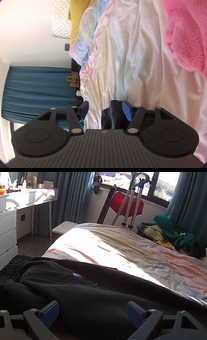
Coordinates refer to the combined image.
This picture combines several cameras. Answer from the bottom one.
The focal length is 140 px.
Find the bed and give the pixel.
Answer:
[129, 252]

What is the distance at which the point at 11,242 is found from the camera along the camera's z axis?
1.016 metres

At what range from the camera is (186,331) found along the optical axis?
6.0 cm

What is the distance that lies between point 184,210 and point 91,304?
73.31 inches

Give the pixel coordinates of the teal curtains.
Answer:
[206,188]

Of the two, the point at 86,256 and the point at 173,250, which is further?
the point at 173,250

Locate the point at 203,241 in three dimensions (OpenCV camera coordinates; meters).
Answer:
(1.493, -0.259, 1.650)

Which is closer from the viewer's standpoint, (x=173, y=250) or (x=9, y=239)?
(x=9, y=239)

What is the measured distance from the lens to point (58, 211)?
1.783 metres

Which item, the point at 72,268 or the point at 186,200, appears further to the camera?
the point at 186,200

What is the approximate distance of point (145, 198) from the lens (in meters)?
1.750

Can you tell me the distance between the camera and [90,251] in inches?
19.74

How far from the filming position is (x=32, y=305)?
17.4cm

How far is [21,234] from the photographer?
166.7cm

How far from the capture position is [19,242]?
5.458ft

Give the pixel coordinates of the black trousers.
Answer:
(92, 289)

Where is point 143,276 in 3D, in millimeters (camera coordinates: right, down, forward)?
(147, 73, 481)

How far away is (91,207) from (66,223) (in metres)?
0.564

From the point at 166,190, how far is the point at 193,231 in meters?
0.678

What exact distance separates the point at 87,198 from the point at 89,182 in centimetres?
22.4
